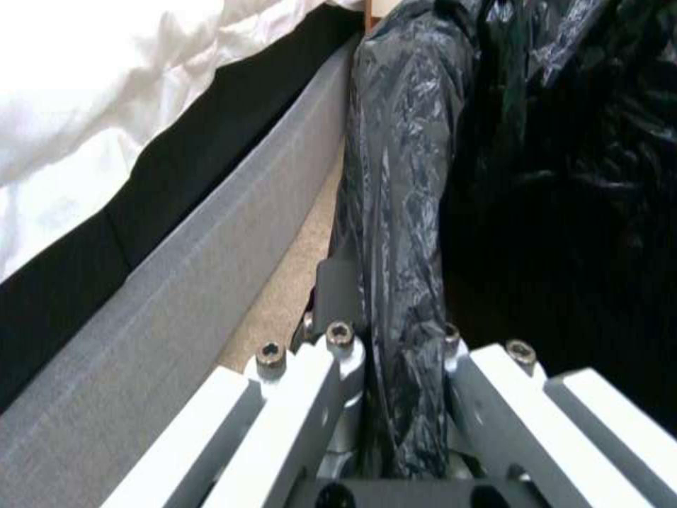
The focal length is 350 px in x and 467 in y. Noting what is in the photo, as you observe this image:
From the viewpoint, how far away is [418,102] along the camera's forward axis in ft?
0.359

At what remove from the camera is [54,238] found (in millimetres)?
249

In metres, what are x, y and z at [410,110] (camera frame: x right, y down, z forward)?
(0.023, -0.034, 0.109)

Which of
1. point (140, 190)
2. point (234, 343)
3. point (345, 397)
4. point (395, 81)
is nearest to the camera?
point (345, 397)

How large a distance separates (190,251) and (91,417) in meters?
0.181

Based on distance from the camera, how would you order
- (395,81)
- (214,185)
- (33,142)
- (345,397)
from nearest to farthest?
(345,397), (395,81), (33,142), (214,185)

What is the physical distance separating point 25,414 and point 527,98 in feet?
1.451

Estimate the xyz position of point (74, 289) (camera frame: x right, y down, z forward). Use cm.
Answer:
(-27.0, 2.7, 34.7)

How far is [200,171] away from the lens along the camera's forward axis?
48.8cm

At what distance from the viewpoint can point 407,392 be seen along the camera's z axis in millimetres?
87

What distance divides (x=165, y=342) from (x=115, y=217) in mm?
139

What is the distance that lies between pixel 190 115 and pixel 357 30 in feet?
2.236

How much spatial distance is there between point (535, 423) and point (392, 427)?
0.109ft

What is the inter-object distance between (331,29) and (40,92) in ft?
2.367

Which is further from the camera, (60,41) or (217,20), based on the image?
(217,20)

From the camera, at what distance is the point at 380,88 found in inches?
4.52

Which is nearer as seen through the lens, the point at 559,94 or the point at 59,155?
the point at 559,94

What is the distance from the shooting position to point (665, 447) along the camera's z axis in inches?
2.46

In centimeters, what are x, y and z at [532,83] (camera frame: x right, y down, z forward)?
(9.0, -5.9, 15.8)

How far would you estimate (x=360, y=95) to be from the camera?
0.389 ft

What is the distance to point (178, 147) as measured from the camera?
1.450ft

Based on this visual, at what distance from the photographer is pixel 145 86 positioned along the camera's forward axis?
0.297m

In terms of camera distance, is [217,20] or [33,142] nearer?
[33,142]
